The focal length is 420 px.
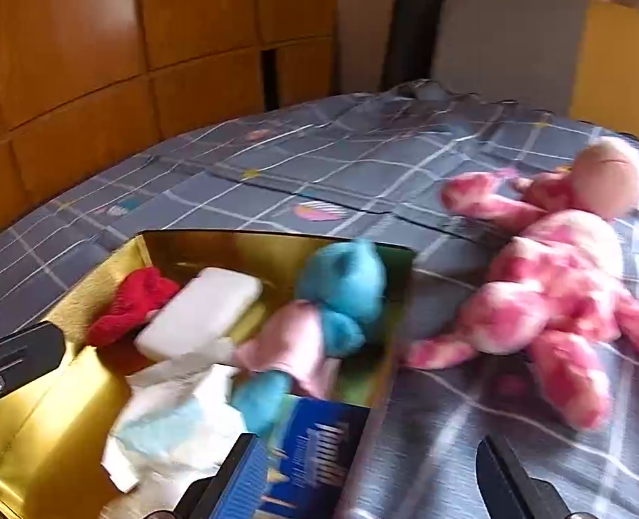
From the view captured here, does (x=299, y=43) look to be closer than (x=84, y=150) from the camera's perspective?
No

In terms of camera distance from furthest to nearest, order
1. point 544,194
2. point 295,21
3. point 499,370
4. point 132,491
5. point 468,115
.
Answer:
1. point 295,21
2. point 468,115
3. point 544,194
4. point 499,370
5. point 132,491

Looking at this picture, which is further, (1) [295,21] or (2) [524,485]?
(1) [295,21]

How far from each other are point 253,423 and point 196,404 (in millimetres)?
33

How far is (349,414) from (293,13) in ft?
4.343

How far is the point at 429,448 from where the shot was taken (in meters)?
0.206

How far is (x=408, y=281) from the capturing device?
0.860ft

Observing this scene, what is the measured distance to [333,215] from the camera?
0.460m

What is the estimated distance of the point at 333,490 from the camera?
6.63 inches

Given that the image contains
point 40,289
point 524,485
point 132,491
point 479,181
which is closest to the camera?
point 524,485

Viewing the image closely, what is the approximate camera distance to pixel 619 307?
271 millimetres

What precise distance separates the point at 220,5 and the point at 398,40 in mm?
509

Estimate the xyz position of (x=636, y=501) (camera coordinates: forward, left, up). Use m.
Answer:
(0.154, -0.181, -0.133)

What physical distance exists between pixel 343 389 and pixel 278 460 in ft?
0.247

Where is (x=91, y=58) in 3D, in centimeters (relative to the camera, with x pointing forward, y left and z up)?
(76.3, 52.7, 47.6)

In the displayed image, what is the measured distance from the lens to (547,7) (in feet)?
2.403

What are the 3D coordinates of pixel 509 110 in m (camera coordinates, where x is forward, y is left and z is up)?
(0.748, -0.374, 0.321)

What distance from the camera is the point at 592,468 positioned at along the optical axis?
17.8 centimetres

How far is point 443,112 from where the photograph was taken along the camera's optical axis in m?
0.780

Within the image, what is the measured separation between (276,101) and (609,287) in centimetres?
119.8

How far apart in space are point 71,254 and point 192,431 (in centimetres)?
40.4

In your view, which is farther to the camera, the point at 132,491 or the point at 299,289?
the point at 299,289

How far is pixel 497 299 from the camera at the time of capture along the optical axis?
19.4cm
